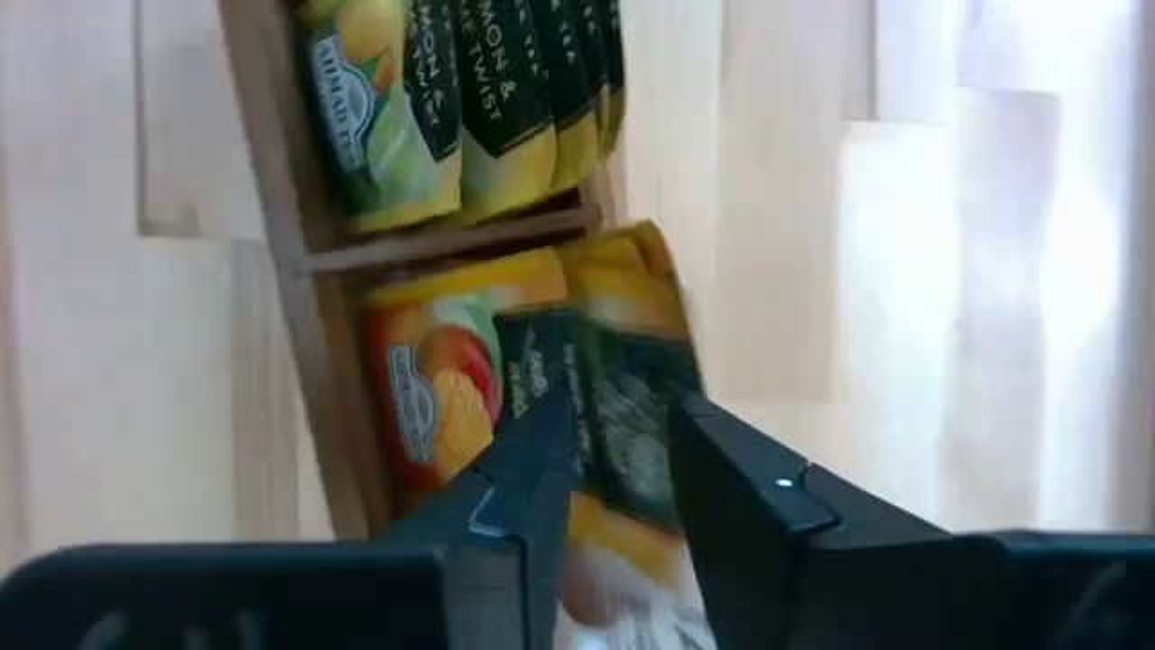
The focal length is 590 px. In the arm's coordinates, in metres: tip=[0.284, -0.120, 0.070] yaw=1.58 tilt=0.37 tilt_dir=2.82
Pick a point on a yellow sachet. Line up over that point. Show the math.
Yellow sachet: pixel (623, 407)
Going straight down, the gripper lands at: (628, 422)
Offset right in the image ≈ -0.001 m
Offset up in the image ≈ 0.003 m
Image right, in the arm's axes = (cos(yaw), sin(yaw)) = (cos(1.58), sin(1.58)) = (-0.009, 1.000)
Image up, in the arm's axes = (-sin(yaw), cos(yaw)) = (-1.000, -0.009)
Move = offset right * image right + offset up * image up = -0.001 * (-0.009, 1.000) + 0.003 * (-1.000, -0.009) = (-0.003, -0.001) m
New position = tip + move = (0.284, -0.120) + (-0.003, -0.001) = (0.281, -0.121) m
Length of the move = sqrt((-0.003)^2 + (-0.001)^2) = 0.003 m
Lined up already (within 0.02 m)? 0.003 < 0.02, so yes
